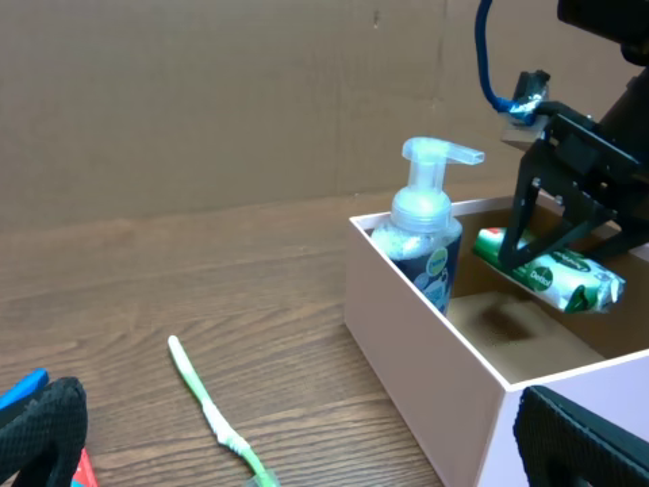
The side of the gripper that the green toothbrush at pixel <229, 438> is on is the left.
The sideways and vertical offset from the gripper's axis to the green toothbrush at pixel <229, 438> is 47 millimetres to the left and 159 millimetres down.
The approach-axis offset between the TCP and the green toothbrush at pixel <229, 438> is 123 millimetres.
